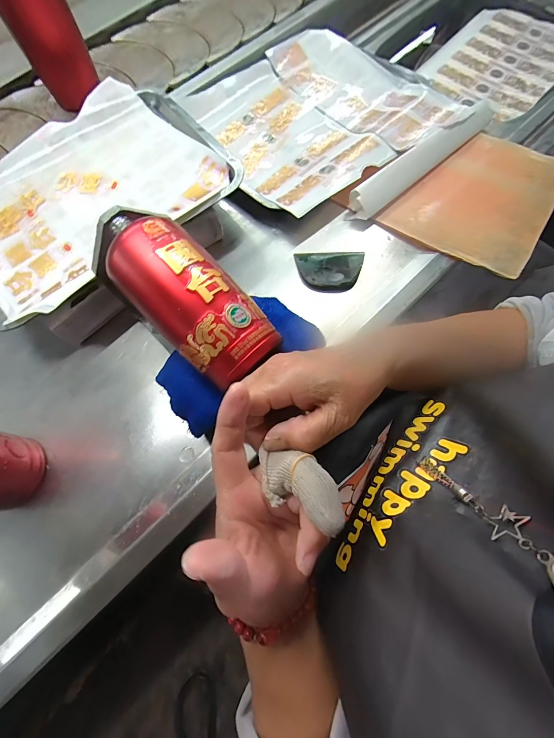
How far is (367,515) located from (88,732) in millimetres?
504

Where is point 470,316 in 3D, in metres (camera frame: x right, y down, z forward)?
(0.179, -0.049, 0.293)

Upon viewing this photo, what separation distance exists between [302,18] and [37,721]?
116.0 cm

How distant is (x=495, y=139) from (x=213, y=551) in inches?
24.98

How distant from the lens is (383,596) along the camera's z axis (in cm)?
18.5

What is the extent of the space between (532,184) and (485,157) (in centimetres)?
7.2

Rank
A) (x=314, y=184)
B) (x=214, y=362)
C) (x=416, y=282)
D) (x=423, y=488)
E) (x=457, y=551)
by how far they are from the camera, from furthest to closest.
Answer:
(x=314, y=184)
(x=416, y=282)
(x=214, y=362)
(x=423, y=488)
(x=457, y=551)

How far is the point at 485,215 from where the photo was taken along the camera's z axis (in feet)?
1.380

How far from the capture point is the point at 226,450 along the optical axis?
0.195m

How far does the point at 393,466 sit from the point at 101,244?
33.4cm

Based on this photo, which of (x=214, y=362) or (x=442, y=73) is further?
(x=442, y=73)

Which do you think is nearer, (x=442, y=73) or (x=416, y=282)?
(x=416, y=282)

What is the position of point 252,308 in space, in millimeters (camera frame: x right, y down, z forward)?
(-22, -53, 279)

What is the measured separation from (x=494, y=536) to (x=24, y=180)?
0.625m

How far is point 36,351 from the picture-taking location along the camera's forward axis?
0.407 m

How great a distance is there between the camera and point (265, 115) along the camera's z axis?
0.518 meters

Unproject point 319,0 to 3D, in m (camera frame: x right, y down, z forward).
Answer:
(0.079, -0.696, 0.597)

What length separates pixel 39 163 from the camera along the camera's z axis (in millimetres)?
432

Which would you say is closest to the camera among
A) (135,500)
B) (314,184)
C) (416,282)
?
(135,500)

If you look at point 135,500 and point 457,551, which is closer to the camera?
point 457,551

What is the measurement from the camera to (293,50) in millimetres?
544

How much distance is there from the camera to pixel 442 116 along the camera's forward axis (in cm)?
45.3

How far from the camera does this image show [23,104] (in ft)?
1.689
